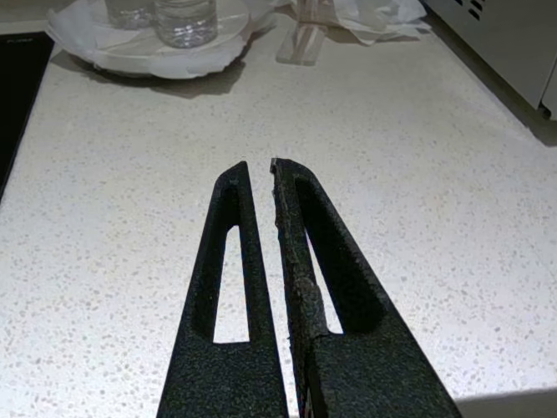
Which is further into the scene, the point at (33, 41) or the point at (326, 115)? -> The point at (33, 41)
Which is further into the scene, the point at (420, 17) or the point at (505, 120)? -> The point at (420, 17)
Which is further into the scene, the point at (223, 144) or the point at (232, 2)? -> The point at (232, 2)
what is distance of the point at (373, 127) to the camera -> 50.9 centimeters
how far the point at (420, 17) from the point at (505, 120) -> 20.7 centimeters
